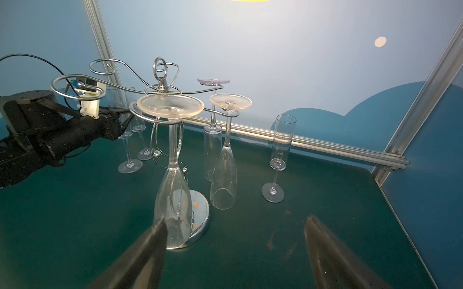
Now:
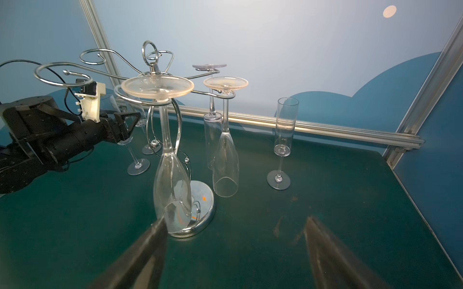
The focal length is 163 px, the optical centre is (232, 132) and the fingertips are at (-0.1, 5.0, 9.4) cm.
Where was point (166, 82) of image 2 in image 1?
[177, 100]
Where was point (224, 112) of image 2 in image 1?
[227, 128]
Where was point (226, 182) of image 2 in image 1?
[223, 193]
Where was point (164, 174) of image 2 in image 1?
[167, 188]
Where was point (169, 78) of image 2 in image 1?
[180, 96]
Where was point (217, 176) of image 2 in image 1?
[215, 188]
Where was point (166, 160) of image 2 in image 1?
[171, 175]
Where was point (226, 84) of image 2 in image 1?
[231, 102]
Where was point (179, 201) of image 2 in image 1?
[179, 215]
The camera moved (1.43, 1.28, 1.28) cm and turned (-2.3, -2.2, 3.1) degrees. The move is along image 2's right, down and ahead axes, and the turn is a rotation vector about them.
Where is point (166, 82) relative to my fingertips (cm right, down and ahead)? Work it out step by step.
In image 1: (177, 100)
Lens distortion: small
With the camera's turn undone = (177, 100) rotated by (2.3, 2.2, -3.1) degrees = (182, 96)
Disparity in x = 182 − 166 = 16 px
Pixels from centre = 182 − 232 = -50 px
Depth = (focal length × move right − pixels from centre × move ahead) / disparity = (163 × 1.43 − (-50) × 1.28) / 16 = (233.09 − (-64)) / 16 = 297.09 / 16 = 18.6 cm
Right of the camera ≈ -7.6 cm
Down from the camera ≈ -5.3 cm
Offset = (right, down, depth) − fingertips = (-7.6, -5.3, 18.6) − (-0.1, 5.0, 9.4) = (-7.5, -10.3, 9.2) cm
Would the fingertips close on that exact spot? no
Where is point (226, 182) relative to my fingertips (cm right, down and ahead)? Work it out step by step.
In image 1: (223, 193)
Lens distortion: small
With the camera's turn undone = (223, 193) rotated by (2.3, 2.2, -3.1) degrees = (232, 186)
Disparity in x = 232 − 226 = 6 px, too small to triangulate
Depth by eye ≈ 32.0 cm
Right of the camera ≈ -1.3 cm
Down from the camera ≈ 9.2 cm
Offset = (right, down, depth) − fingertips = (-1.3, 9.2, 32.0) − (-0.1, 5.0, 9.4) = (-1.2, 4.2, 22.6) cm
Would the fingertips close on that exact spot? no
